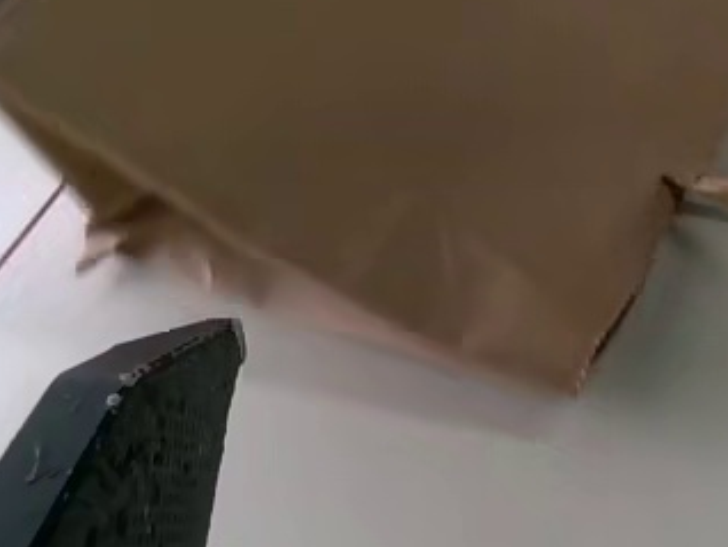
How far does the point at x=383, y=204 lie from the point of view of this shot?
About 20.4 centimeters.
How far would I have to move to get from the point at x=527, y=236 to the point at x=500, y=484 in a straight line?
About 5.6 centimeters.
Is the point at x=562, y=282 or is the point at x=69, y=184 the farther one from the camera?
The point at x=69, y=184.
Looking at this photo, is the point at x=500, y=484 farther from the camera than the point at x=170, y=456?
Yes.
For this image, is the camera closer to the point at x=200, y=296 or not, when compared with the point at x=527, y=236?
No.
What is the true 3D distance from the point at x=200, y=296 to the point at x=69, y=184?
About 4.4 centimeters.
